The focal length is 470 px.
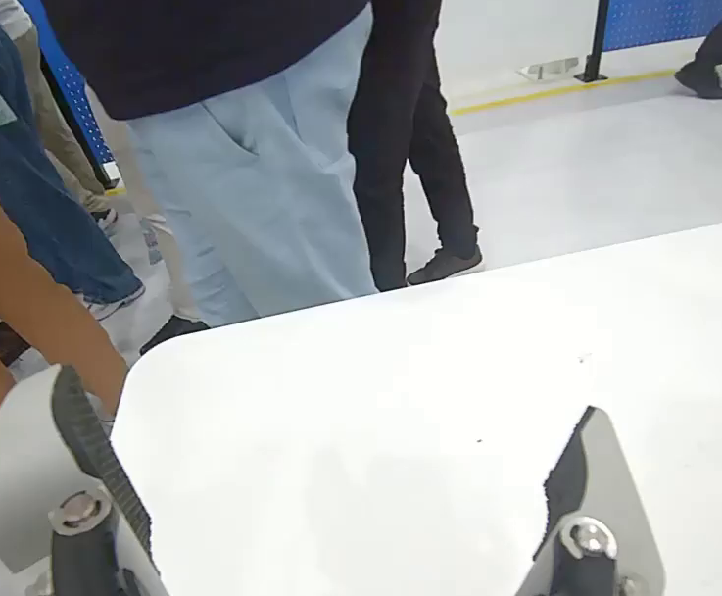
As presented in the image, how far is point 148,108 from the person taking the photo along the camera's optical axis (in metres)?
0.571

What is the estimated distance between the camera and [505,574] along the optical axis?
0.791 ft

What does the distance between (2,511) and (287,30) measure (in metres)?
0.581

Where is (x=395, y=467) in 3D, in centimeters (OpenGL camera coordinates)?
(2.4, -11.3, -30.5)

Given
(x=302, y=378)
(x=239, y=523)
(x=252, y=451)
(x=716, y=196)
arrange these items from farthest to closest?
(x=716, y=196), (x=302, y=378), (x=252, y=451), (x=239, y=523)

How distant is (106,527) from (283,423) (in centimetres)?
27.7

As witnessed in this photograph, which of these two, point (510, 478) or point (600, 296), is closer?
point (510, 478)

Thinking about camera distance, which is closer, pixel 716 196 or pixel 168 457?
pixel 168 457

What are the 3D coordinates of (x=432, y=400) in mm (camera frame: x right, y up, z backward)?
(54, -76, -348)

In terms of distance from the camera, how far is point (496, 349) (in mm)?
382

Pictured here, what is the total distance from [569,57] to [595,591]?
310.4 cm

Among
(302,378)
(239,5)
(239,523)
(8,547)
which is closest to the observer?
(8,547)

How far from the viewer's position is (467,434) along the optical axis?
320 millimetres

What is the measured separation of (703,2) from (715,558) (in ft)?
11.033

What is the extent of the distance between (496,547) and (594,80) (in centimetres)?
302.3

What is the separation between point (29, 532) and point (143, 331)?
173.5 centimetres

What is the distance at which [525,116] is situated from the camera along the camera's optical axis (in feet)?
8.408

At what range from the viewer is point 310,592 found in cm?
24.3

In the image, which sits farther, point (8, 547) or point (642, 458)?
point (642, 458)

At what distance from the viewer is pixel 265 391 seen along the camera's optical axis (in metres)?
0.374

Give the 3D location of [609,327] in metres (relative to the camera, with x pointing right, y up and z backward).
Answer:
(0.200, -0.024, -0.388)

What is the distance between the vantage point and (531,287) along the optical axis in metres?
0.439

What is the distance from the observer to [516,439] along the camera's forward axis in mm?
312
